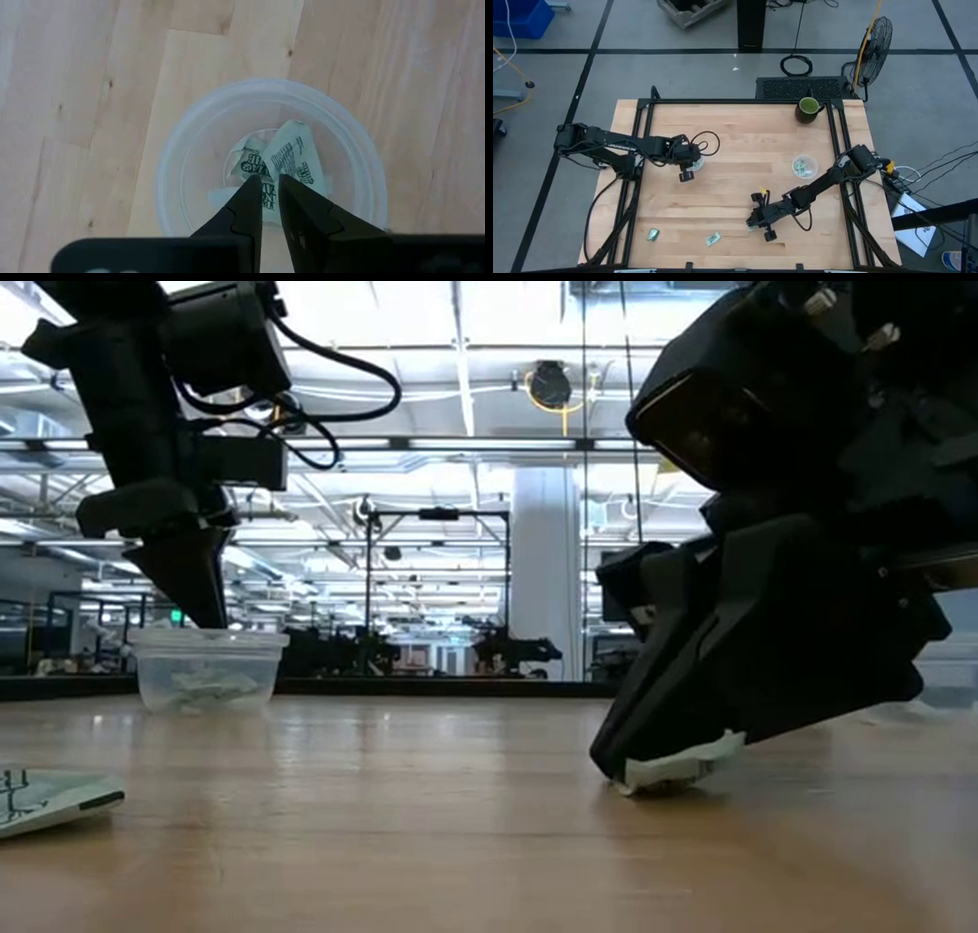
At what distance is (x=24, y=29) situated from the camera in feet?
0.665

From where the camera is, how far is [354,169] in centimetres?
14.6

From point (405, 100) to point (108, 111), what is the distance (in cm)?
20.2

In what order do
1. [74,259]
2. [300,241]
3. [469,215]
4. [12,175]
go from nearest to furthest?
1. [74,259]
2. [300,241]
3. [469,215]
4. [12,175]

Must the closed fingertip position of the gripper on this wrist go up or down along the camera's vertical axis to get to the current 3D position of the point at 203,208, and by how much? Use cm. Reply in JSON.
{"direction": "down", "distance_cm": 2.7}

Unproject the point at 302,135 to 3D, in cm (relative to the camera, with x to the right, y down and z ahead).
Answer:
(3.3, -0.2, 14.3)

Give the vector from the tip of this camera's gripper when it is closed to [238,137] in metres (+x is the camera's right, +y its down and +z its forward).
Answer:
(-0.014, -0.020, 0.050)

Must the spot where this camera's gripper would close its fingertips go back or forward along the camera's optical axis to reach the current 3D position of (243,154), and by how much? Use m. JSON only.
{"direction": "forward", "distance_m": 0.046}

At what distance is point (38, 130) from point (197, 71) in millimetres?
143

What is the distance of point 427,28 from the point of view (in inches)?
5.64

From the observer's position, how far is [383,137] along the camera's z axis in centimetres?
14.6

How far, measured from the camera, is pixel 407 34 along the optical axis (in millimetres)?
145

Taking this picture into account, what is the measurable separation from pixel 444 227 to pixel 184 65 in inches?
7.48

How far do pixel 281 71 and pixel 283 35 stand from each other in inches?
0.95

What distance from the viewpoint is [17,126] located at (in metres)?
0.202

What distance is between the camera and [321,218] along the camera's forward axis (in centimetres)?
6.6

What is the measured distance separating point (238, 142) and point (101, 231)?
127 mm

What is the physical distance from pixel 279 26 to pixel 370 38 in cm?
5.7

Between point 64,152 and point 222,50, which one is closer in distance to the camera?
point 222,50

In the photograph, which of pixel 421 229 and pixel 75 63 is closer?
pixel 421 229

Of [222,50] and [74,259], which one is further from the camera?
[222,50]

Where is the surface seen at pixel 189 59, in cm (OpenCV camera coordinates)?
(-3.9, -5.6, 17.3)

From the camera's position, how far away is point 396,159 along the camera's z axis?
0.145m

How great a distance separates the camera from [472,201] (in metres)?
0.136

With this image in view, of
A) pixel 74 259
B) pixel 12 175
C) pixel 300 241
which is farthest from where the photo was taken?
pixel 12 175

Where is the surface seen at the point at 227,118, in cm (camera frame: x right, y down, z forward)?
(-1.1, -1.3, 15.8)

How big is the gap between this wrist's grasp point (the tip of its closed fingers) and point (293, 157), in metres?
0.039
